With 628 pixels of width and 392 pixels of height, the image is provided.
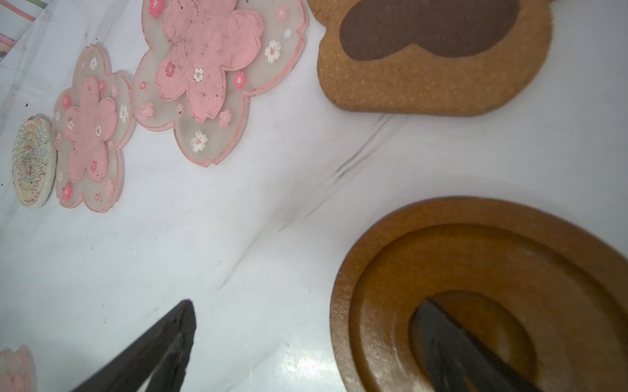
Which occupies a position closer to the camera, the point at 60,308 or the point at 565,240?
the point at 565,240

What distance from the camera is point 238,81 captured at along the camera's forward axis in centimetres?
13.8

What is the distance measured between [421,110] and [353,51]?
0.042 meters

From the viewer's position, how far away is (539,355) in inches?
3.31

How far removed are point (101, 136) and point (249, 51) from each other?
0.178 metres

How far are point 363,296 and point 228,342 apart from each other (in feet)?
0.320

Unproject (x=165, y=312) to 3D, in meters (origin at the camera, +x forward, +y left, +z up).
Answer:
(0.169, 0.112, -0.082)

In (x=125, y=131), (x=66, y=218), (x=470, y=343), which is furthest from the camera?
(x=66, y=218)

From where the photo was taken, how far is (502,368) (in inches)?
2.55

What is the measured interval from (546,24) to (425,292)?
0.336 feet

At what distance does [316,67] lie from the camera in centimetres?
12.1

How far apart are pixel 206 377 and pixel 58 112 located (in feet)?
0.992

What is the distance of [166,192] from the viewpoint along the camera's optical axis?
16.8 centimetres

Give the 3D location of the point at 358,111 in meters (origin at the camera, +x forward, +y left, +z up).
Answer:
(0.113, -0.022, 0.040)

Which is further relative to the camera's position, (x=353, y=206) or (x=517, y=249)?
(x=353, y=206)

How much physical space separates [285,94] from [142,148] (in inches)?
5.24

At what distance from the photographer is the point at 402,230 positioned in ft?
0.317

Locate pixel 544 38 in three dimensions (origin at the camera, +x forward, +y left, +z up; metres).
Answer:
(0.082, -0.082, 0.053)

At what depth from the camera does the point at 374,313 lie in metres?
0.104

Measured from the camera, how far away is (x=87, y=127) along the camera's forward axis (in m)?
0.211

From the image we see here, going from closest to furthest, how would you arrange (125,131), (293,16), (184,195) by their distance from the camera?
(293,16), (184,195), (125,131)

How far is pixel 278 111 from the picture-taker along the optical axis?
130 millimetres

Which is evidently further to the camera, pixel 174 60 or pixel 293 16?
pixel 174 60
